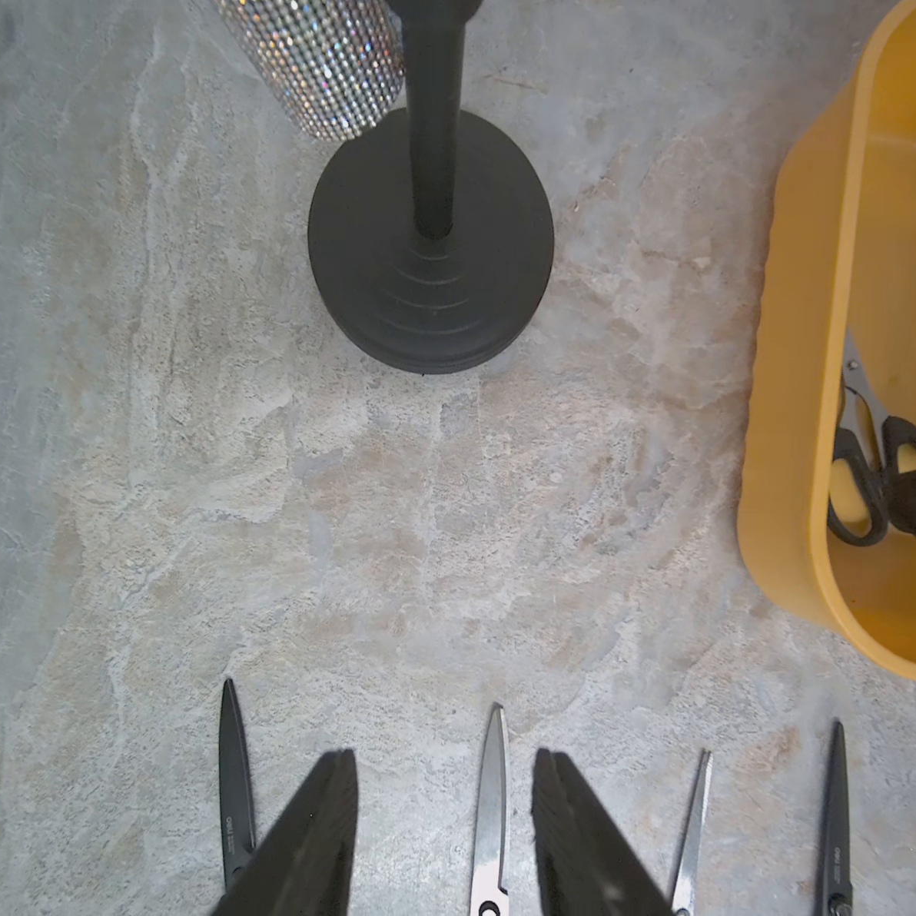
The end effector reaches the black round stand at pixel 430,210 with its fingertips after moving 0.010 m to the left, 0.081 m up and 0.155 m forward.
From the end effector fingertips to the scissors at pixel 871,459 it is 0.244 m.
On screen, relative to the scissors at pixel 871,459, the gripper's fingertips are lower.
